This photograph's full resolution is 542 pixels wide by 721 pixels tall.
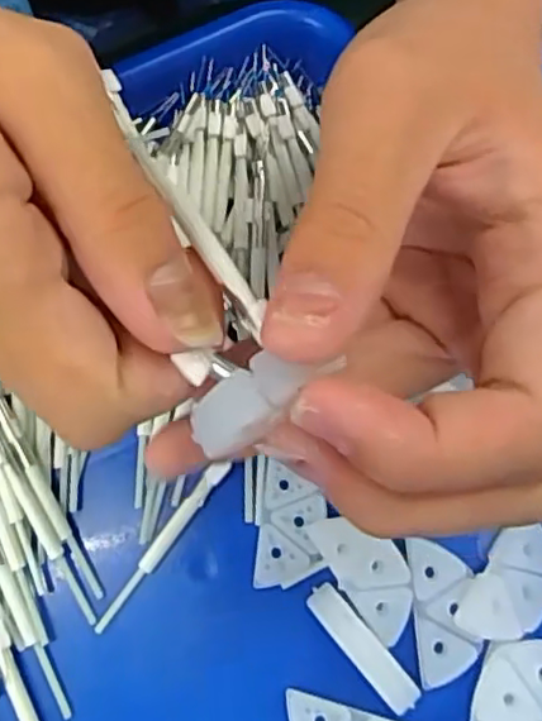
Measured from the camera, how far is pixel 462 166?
0.16 metres

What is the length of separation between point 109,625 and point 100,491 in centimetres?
3.9

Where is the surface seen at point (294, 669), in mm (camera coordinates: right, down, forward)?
(6, 88, 244)

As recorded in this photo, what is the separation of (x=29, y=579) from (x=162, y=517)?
0.04 meters

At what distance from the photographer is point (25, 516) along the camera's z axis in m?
0.25

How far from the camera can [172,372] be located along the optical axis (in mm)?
152

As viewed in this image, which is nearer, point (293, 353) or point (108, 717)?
point (293, 353)

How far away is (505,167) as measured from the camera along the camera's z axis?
15.7 cm

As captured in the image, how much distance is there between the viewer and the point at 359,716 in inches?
9.40

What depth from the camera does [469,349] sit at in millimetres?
180

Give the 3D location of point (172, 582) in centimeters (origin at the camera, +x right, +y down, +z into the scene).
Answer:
(-3.1, 6.8, 25.2)

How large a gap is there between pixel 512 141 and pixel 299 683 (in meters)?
0.17

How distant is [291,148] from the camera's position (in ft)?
0.86

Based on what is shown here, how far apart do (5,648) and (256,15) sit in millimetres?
225

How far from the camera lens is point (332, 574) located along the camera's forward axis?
248 millimetres

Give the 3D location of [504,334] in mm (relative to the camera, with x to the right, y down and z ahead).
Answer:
(43, -6, 151)

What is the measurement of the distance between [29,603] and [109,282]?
0.459 feet

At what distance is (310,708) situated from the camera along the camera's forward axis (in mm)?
240

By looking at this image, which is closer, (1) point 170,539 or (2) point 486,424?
(2) point 486,424

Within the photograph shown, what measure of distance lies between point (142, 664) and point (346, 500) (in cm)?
12.7
